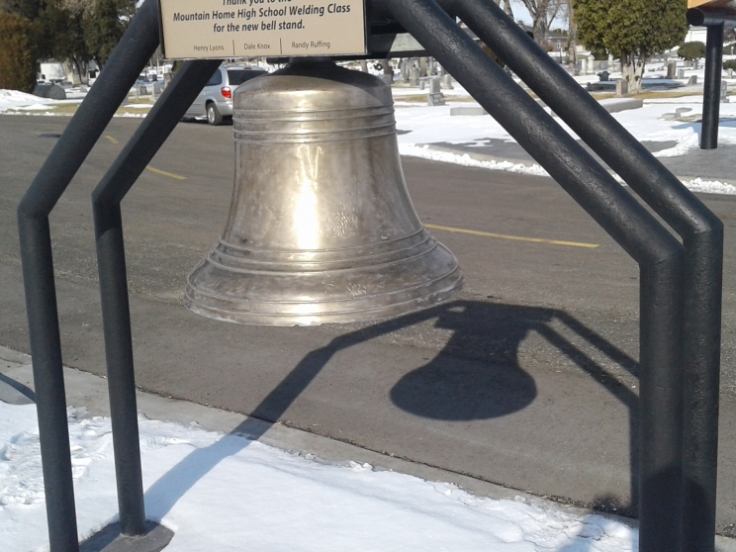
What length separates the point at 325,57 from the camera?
2316mm

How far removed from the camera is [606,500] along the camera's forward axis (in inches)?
157

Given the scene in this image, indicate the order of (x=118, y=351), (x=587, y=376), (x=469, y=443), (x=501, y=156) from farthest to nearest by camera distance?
(x=501, y=156)
(x=587, y=376)
(x=469, y=443)
(x=118, y=351)

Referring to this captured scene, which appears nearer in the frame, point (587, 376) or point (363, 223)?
point (363, 223)

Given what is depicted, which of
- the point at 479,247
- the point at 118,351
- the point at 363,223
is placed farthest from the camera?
the point at 479,247

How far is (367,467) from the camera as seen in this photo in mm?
4358

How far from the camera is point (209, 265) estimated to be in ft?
8.74

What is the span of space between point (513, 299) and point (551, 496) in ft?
10.6

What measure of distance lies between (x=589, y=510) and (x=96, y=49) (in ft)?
164

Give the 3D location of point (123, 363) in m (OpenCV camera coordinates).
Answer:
(-0.89, 0.32, 3.46)

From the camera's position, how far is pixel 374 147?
2.60 m

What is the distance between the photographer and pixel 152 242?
984 cm

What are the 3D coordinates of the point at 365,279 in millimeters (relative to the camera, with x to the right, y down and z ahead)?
(-6, 9, 2406)

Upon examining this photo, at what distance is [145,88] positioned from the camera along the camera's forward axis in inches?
1660

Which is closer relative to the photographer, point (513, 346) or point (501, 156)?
point (513, 346)

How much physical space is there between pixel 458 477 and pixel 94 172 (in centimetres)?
1193

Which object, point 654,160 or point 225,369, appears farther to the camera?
point 225,369

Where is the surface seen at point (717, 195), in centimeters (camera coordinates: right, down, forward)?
(447, -103, 1193)

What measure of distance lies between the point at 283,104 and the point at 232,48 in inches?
8.7

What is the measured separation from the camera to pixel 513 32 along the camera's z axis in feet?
6.70

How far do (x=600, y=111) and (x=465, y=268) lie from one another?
619cm

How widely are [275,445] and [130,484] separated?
1.17 m

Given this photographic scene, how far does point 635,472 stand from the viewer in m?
4.25
